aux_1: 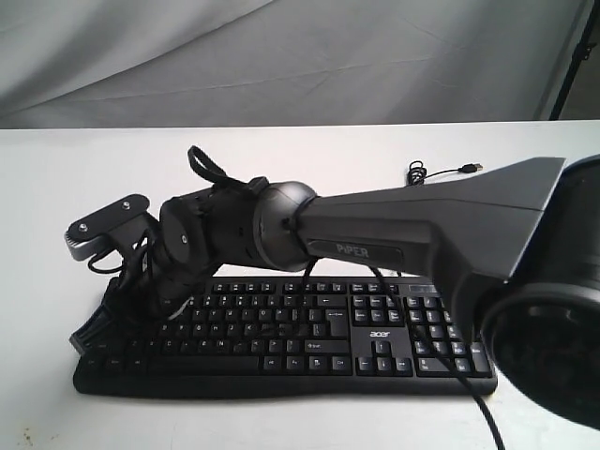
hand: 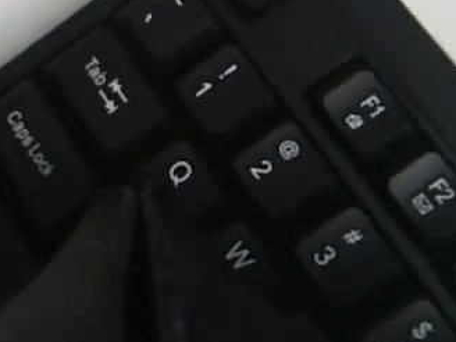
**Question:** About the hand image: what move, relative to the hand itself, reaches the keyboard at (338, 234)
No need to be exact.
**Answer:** Right: 37 mm, up: 3 mm and forward: 7 mm

